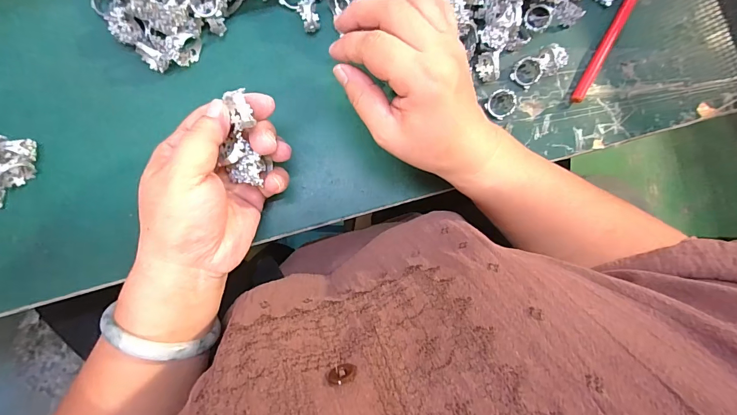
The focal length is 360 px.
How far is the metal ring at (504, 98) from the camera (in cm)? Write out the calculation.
Edges: (487, 114), (515, 93)
Physical size ≈ 2.8 cm
Apparent size = √((515 - 487)² + (114 - 93)²) = 35 px
Depth = focal length · physical size / apparent size = 360 · 2.8 / 35 = 28.8 cm
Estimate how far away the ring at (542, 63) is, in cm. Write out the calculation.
Edges: (511, 80), (566, 50)
Physical size ≈ 5.2 cm
Apparent size = √((566 - 511)² + (80 - 50)²) = 63 px
Depth = focal length · physical size / apparent size = 360 · 5.2 / 63 = 29.7 cm
